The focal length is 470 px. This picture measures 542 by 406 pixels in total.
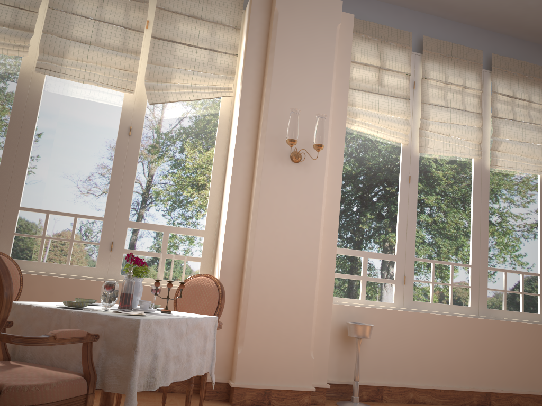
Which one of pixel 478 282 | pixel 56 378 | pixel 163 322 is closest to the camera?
pixel 56 378

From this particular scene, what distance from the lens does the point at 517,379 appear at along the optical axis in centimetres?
447

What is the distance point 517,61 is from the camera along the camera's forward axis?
17.0 feet

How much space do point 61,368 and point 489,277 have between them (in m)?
4.12

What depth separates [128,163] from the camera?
13.0 ft

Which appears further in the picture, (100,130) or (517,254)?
(517,254)

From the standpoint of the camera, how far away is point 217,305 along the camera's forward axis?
329 centimetres

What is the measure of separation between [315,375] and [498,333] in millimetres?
1963

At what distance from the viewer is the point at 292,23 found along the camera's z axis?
158 inches

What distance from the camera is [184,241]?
13.2 feet

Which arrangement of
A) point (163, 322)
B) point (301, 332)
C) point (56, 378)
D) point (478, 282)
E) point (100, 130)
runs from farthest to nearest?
point (478, 282)
point (100, 130)
point (301, 332)
point (163, 322)
point (56, 378)

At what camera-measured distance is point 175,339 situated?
7.46 feet

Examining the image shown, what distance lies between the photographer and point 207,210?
13.4 feet

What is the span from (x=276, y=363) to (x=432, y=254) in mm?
2008

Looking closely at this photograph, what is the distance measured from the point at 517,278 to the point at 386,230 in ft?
5.08

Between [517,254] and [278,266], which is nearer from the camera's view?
[278,266]

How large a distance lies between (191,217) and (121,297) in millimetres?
1722

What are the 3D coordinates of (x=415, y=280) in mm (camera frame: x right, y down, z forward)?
(1391, 695, 4509)

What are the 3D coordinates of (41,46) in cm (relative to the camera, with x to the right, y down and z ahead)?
(-182, -129, 373)

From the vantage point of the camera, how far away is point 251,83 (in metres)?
3.99

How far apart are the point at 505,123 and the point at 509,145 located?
25cm

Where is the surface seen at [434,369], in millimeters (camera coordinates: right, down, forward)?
(1488, 1460, 4264)
